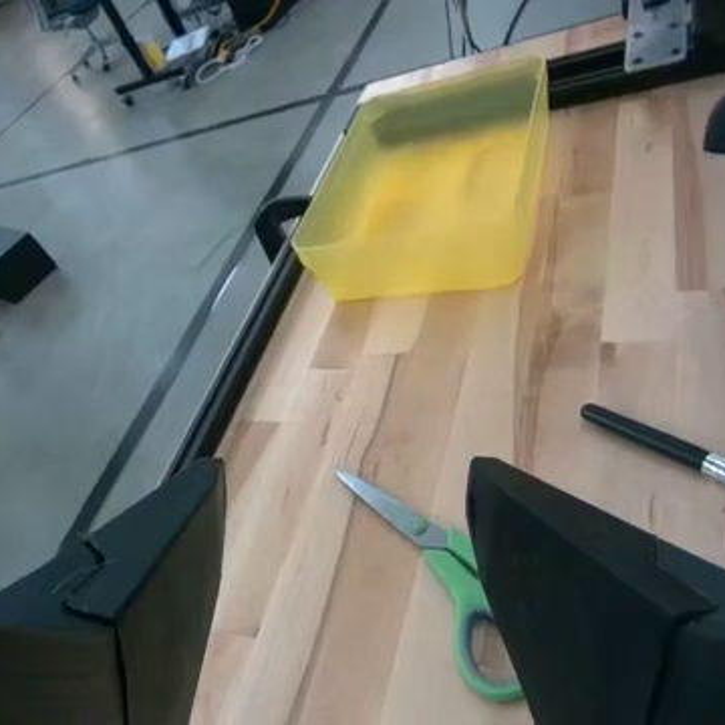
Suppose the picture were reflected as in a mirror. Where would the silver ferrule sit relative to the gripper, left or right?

Left

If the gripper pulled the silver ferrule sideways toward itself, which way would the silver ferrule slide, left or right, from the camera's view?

Left

